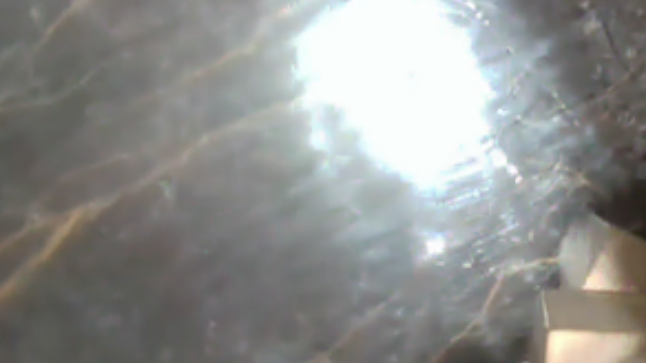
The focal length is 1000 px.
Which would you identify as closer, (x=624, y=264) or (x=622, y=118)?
(x=624, y=264)

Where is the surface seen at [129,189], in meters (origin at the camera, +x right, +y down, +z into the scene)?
(-0.055, 0.002, 0.306)

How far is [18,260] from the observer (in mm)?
312

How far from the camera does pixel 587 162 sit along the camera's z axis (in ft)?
0.924

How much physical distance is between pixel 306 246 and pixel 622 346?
0.137m

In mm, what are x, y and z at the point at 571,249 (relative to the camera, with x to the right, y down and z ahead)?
(71, 19, 280)

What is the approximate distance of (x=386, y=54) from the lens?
0.291 meters

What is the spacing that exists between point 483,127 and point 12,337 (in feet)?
0.493

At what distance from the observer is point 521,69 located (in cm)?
28.4

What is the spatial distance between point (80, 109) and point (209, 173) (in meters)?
0.042

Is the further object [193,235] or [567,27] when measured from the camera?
[193,235]

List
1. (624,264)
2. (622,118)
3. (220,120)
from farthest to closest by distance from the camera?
(220,120)
(622,118)
(624,264)

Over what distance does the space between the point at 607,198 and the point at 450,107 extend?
5.3 cm

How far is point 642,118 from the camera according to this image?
0.279 metres

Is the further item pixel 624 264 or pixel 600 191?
pixel 600 191

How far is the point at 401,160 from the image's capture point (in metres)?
0.291

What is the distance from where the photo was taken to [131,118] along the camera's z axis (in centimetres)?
30.5

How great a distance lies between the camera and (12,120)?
0.311 m

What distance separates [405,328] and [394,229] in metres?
0.029

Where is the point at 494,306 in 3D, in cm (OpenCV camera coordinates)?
(4.9, 3.6, 28.8)

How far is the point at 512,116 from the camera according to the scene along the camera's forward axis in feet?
0.936

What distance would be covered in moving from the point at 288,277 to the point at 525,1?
0.106 meters

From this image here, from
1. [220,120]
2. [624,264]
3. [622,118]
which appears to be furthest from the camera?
[220,120]
